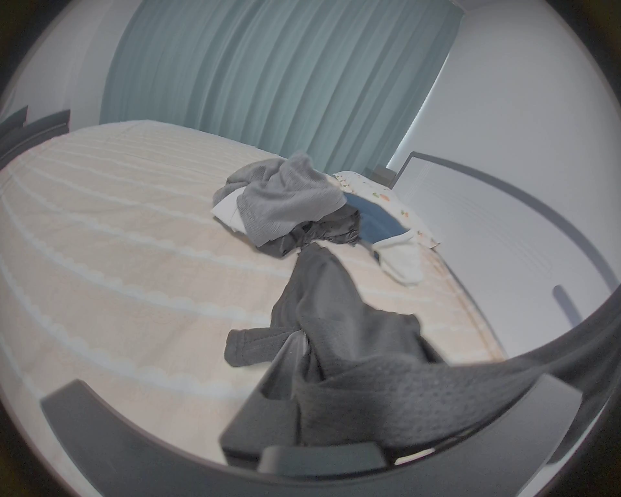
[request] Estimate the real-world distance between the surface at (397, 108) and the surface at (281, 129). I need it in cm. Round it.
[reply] Somewhere around 102 cm.
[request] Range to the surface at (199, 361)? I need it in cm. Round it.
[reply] 11 cm.
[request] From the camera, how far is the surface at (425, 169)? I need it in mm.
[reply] About 854 mm.
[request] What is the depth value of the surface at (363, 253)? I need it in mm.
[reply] That's 400 mm.
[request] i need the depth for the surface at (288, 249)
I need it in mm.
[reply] The surface at (288, 249) sits about 267 mm away.
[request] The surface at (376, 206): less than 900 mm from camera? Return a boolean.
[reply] True
